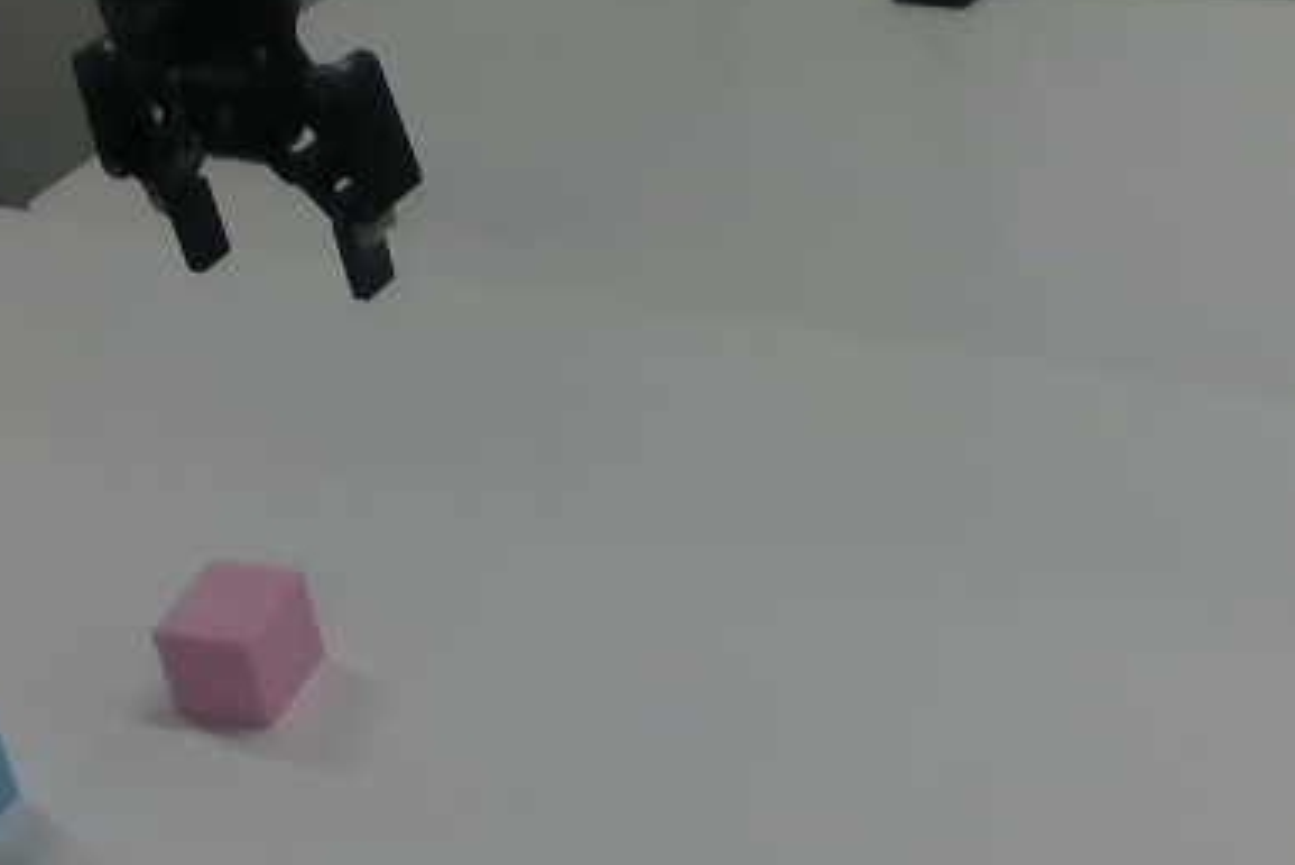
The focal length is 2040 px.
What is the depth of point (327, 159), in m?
0.811
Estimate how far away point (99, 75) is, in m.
0.835
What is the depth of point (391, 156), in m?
0.803
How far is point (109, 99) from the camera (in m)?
0.841
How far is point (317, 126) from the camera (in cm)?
82.2
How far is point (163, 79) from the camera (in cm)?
81.7
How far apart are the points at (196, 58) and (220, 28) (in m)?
0.015
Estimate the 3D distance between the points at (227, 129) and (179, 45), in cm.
4.6
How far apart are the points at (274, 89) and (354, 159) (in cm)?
4.2
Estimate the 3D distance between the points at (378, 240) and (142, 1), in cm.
13.2
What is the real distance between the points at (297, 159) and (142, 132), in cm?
10.9
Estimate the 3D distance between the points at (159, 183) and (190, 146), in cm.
2.2
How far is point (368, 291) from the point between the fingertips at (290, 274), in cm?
5.0
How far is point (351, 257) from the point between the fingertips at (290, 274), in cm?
5.4
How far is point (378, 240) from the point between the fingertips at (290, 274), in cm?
6.2
